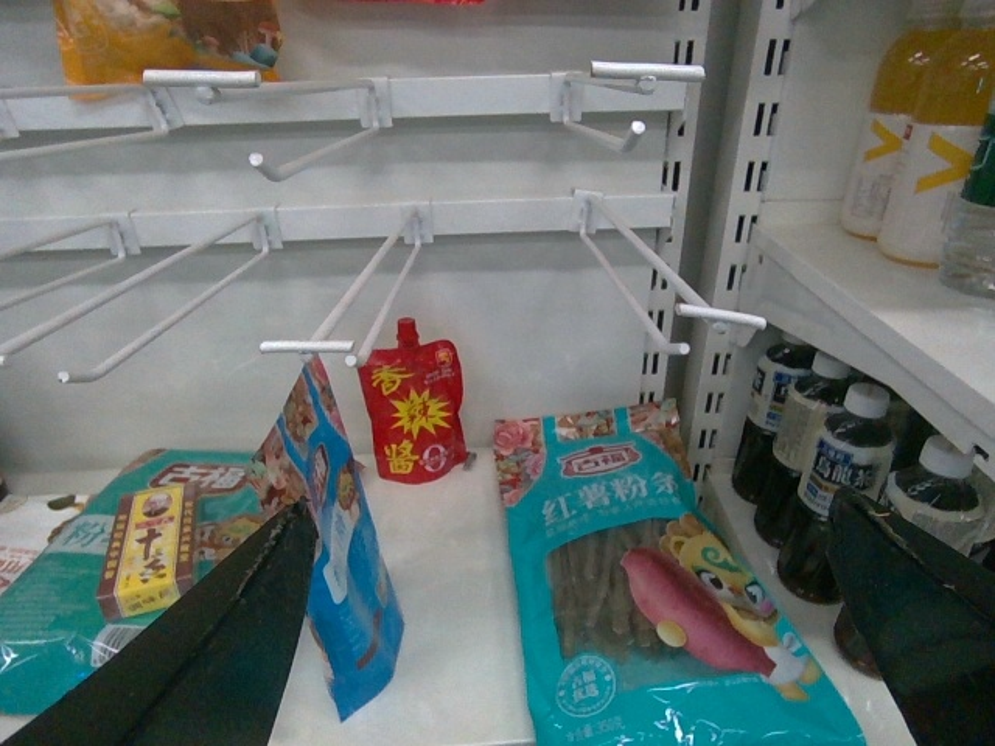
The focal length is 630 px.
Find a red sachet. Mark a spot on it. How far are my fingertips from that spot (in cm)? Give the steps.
Where the fingertips would meet: pixel (564, 530), depth: about 10.0 cm
Red sachet: pixel (412, 421), depth: about 61.4 cm
Ahead = object depth - fingertip depth = 61.4 - 10.0 = 51.4 cm
Right of the fingertips: about -10.4 cm
Down from the fingertips: about 1.0 cm
Distance = sqrt(ahead^2 + right^2 + down^2) = sqrt(51.4^2 + (-10.4)^2 + 1.0^2) = 52.5 cm
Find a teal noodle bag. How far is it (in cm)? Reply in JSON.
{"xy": [653, 577], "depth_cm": 46.3}
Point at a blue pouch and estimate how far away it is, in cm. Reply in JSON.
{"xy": [344, 544], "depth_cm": 40.8}
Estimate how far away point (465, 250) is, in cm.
58.4
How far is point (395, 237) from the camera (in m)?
0.527
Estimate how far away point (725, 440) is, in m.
0.722
